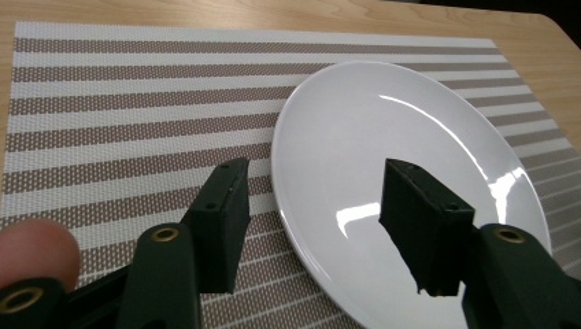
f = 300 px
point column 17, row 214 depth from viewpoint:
136 millimetres
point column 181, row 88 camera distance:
194 millimetres
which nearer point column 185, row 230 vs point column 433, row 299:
point column 185, row 230
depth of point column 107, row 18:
203 millimetres
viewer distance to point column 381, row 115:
227 millimetres
